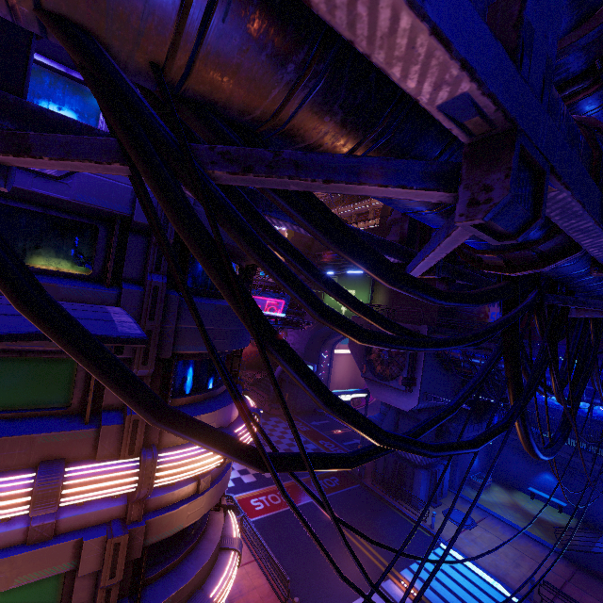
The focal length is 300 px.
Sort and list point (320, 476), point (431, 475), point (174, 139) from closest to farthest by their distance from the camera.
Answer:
point (174, 139), point (431, 475), point (320, 476)

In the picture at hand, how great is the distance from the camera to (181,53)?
1.19 metres

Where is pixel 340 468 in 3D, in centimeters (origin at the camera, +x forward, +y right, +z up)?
(243, 32, -135)

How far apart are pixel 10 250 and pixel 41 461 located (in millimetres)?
7095

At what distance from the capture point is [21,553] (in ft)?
19.5

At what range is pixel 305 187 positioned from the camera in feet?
4.74

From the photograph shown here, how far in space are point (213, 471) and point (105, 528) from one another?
2890mm

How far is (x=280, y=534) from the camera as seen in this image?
707 inches

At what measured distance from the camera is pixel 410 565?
1698cm

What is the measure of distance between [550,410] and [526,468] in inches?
330

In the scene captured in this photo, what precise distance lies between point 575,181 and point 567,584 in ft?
86.3

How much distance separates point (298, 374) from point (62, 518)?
8.19m

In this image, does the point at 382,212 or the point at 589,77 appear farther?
the point at 382,212

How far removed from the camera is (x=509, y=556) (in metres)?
18.5

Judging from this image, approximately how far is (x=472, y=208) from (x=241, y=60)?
1119 millimetres

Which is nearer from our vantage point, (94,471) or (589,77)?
(589,77)

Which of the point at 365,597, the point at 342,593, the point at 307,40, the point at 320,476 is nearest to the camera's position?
the point at 307,40

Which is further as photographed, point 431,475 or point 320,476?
point 320,476

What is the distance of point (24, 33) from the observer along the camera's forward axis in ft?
5.77

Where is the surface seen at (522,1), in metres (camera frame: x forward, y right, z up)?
(1.17, 0.86, 1.17)

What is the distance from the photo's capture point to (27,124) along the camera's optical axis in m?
1.76

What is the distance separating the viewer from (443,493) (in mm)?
23797

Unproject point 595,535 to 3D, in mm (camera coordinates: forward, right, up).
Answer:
(21625, 21118, -16793)
